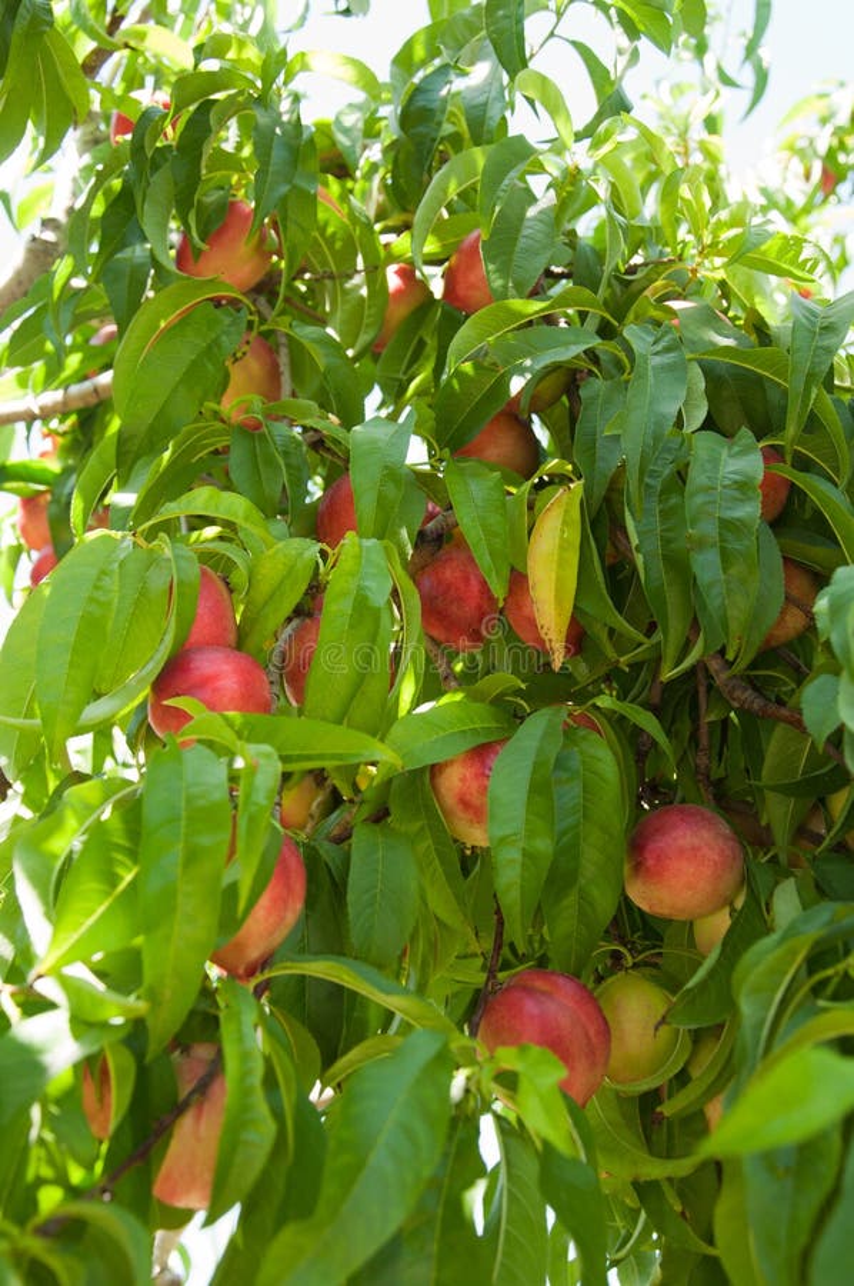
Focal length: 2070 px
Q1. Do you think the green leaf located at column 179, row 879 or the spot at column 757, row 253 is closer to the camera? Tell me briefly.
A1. The green leaf located at column 179, row 879, it seems.

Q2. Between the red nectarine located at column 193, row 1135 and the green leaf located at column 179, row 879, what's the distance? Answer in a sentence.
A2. The distance is about 0.145 meters.

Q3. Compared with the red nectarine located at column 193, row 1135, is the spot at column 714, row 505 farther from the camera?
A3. Yes

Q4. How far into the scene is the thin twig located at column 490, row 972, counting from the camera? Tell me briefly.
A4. Depth: 1.134 meters.

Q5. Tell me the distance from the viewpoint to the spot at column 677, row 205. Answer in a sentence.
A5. It's roughly 1.397 meters from the lens.

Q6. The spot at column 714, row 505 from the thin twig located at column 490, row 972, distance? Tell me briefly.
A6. ~0.285 meters

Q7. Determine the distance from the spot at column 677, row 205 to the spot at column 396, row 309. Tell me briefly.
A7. approx 0.235 meters

